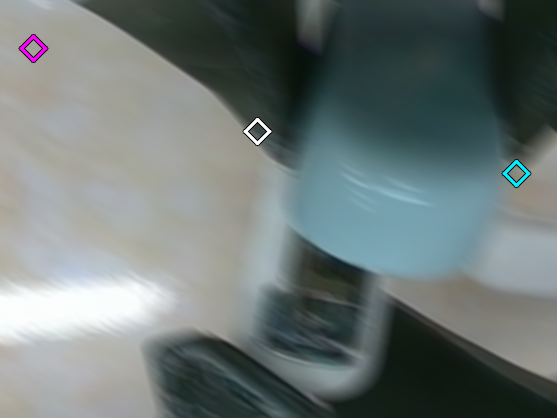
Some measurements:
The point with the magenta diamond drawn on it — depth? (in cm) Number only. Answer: 34.1
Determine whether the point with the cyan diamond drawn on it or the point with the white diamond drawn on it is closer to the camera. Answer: point with the white diamond drawn on it
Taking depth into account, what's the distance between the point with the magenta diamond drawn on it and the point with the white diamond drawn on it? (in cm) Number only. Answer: 23.6
